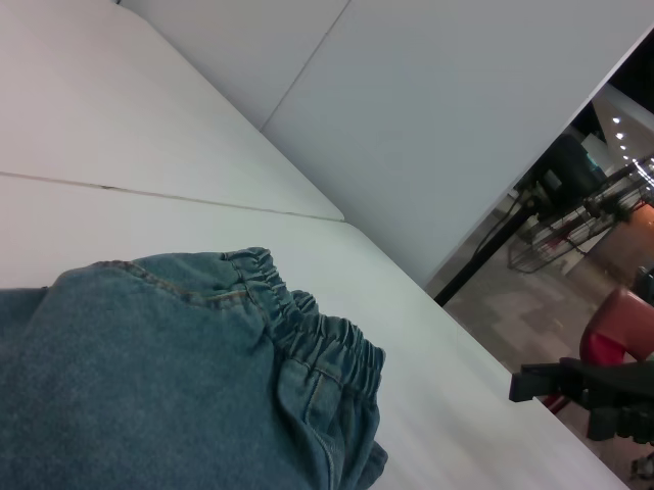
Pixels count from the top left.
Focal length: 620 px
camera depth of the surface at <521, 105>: 86.1 centimeters
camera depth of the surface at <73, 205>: 46.5 centimeters
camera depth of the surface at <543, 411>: 76.5 centimeters
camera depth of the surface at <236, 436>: 32.3 centimeters
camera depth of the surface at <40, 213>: 43.0 centimeters
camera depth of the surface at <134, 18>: 113.6 centimeters
